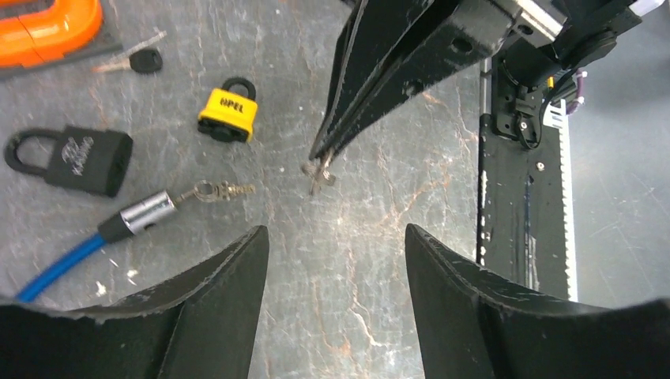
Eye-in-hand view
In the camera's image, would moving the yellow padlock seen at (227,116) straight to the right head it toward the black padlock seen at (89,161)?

no

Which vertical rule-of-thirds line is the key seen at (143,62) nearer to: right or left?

left

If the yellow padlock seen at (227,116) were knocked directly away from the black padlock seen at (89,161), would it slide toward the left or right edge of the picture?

right

